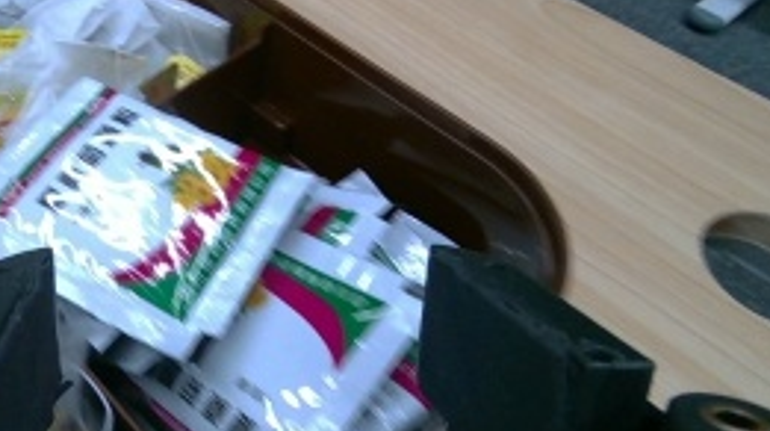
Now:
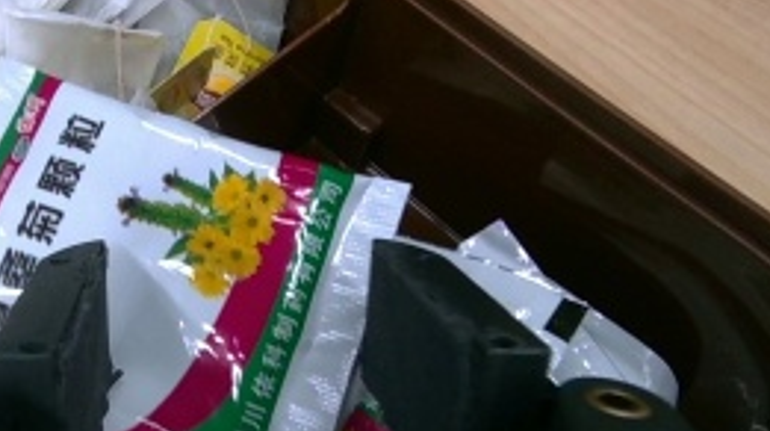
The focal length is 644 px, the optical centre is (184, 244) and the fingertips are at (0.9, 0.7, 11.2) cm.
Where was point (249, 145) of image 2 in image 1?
[215, 136]
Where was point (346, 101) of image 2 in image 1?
[269, 109]
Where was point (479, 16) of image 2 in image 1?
[355, 55]
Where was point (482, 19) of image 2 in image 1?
[356, 56]
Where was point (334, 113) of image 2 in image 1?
[261, 117]
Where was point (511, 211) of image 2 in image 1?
[370, 166]
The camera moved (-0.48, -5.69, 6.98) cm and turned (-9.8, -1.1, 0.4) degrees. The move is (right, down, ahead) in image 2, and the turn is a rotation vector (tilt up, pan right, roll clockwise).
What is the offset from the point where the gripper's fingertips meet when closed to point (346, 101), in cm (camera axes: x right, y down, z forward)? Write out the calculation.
Same point in image 1: (269, 109)
Lens distortion: small
Without the rotation = (269, 109) rotated by (9.8, 1.1, -0.4) degrees = (285, -13)
Shift in y = -13 - 101 = -114 px
Pixels from centre = -13 - 244 = -257 px
Depth = (focal length · move down - pixels from centre · move ahead) / shift = (644 · (-5.69) - (-257) · 6.98) / (-114) = (-3664.36 - (-1793.86)) / (-114) = -1870.5 / (-114) = 16.4 cm
Right of the camera = (x - centre x) · depth / focal length = (346 - 184) · 16.4 / 644 = 4.1 cm
Down from the camera = (y - centre y) · depth / focal length = (101 - 244) · 16.4 / 644 = -3.6 cm
From the fingertips = (right, down, depth) - fingertips = (4.1, -3.6, 16.4) - (0.9, 0.7, 11.2) = (3.2, -4.3, 5.2) cm
Would closing now pinch that exact spot? no
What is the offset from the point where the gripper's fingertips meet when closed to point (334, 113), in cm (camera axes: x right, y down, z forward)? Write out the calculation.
Same point in image 1: (261, 117)
Lens distortion: small
Without the rotation = (261, 117) rotated by (9.8, 1.1, -0.4) degrees = (277, -4)
Shift in y = -4 - 113 = -117 px
Pixels from centre = -4 - 244 = -248 px
Depth = (focal length · move down - pixels from centre · move ahead) / shift = (644 · (-5.69) - (-248) · 6.98) / (-117) = (-3664.36 - (-1731.04)) / (-117) = -1933.32 / (-117) = 16.5 cm
Right of the camera = (x - centre x) · depth / focal length = (334 - 184) · 16.5 / 644 = 3.8 cm
Down from the camera = (y - centre y) · depth / focal length = (113 - 244) · 16.5 / 644 = -3.4 cm
From the fingertips = (right, down, depth) - fingertips = (3.8, -3.4, 16.5) - (0.9, 0.7, 11.2) = (2.9, -4.1, 5.3) cm
Would closing now pinch that exact spot? no
